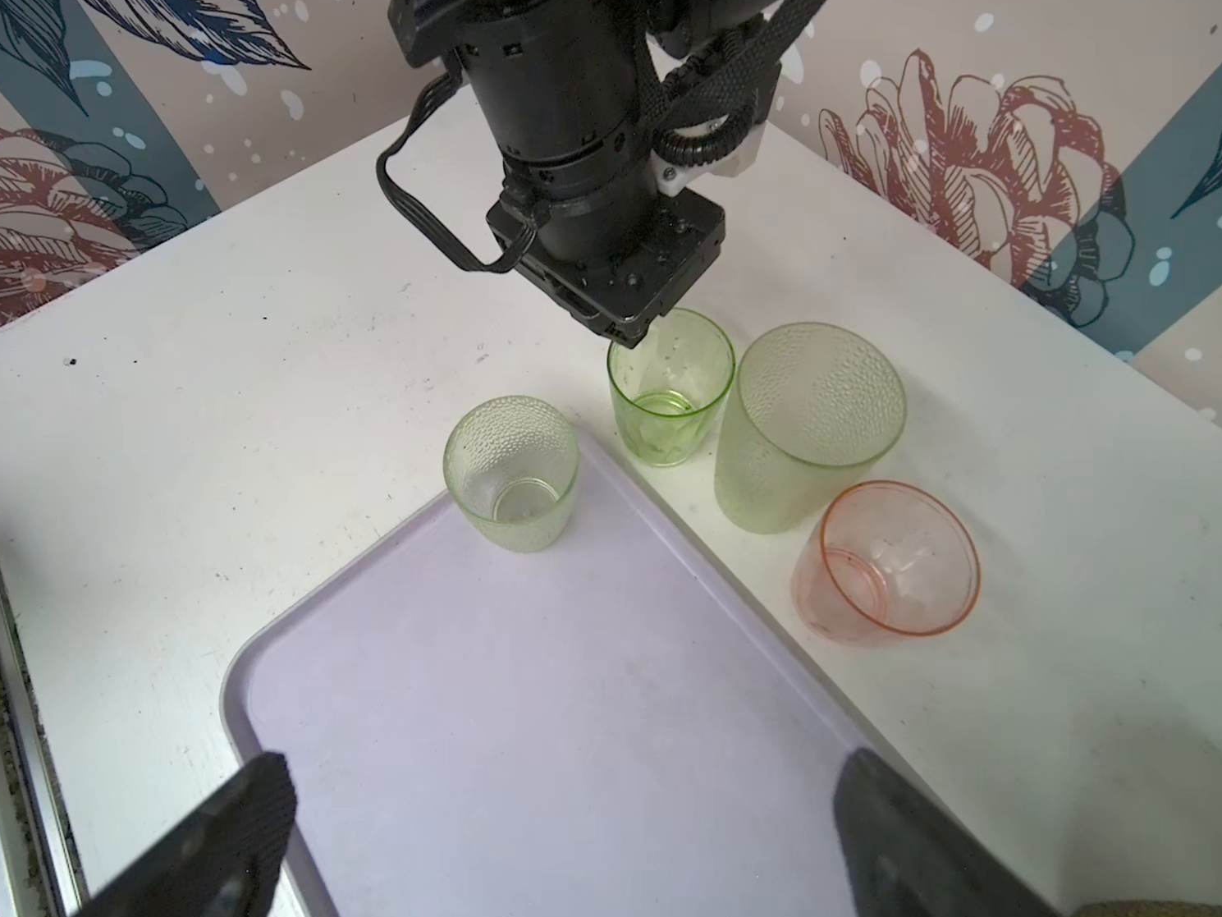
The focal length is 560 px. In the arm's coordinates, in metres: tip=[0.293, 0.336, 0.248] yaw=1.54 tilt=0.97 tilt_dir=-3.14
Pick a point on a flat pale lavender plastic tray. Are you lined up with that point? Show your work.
Flat pale lavender plastic tray: pixel (548, 702)
Where the gripper would land if lowered straight down: (584, 782)
Gap right in the image ≈ -0.019 m
Gap up in the image ≈ 0.038 m
Image right, in the arm's axes = (cos(yaw), sin(yaw)) = (cos(1.54), sin(1.54)) = (0.031, 1.000)
Image up, in the arm's axes = (-sin(yaw), cos(yaw)) = (-1.000, 0.031)
Move = gap right × image right + gap up × image up = -0.019 × (0.031, 1.000) + 0.038 × (-1.000, 0.031) = (-0.039, -0.018) m
Target = tip + move = (0.293, 0.336) + (-0.039, -0.018) = (0.254, 0.318) m
Distance to move = √((-0.039)² + (-0.018)²) = 0.043 m
Lined up (within 0.02 m)? 0.043 ≥ 0.02, so no
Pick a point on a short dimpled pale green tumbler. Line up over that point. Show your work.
Short dimpled pale green tumbler: pixel (511, 472)
Where the gripper would land if lowered straight down: (584, 782)
Gap right in the image ≈ -0.043 m
Gap up in the image ≈ 0.173 m
Image right, in the arm's axes = (cos(yaw), sin(yaw)) = (cos(1.54), sin(1.54)) = (0.031, 1.000)
Image up, in the arm's axes = (-sin(yaw), cos(yaw)) = (-1.000, 0.031)
Move = gap right × image right + gap up × image up = -0.043 × (0.031, 1.000) + 0.173 × (-1.000, 0.031) = (-0.174, -0.038) m
Target = tip + move = (0.293, 0.336) + (-0.174, -0.038) = (0.119, 0.298) m
Distance to move = √((-0.174)² + (-0.038)²) = 0.178 m
Lined up to begin with (within 0.02 m)? 0.178 ≥ 0.02, so no
